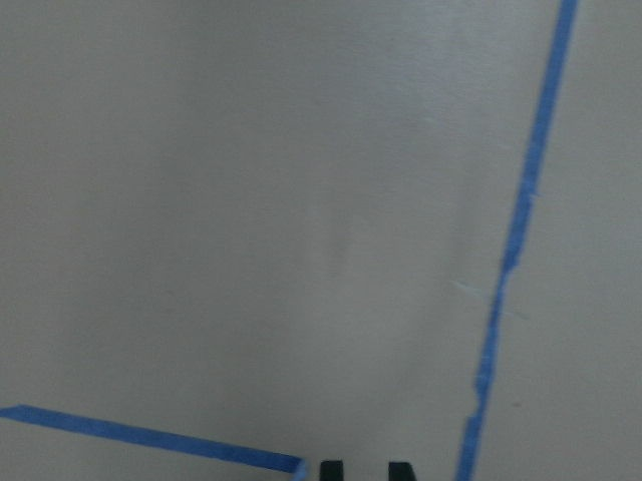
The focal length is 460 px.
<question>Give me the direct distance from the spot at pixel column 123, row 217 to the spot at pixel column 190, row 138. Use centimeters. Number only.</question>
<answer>6</answer>
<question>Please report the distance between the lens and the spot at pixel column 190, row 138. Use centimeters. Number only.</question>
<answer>26</answer>
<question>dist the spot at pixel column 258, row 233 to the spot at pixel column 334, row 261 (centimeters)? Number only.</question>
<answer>5</answer>
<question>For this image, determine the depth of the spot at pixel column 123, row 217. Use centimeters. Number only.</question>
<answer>26</answer>
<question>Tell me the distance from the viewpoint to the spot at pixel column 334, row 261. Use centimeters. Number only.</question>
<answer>26</answer>
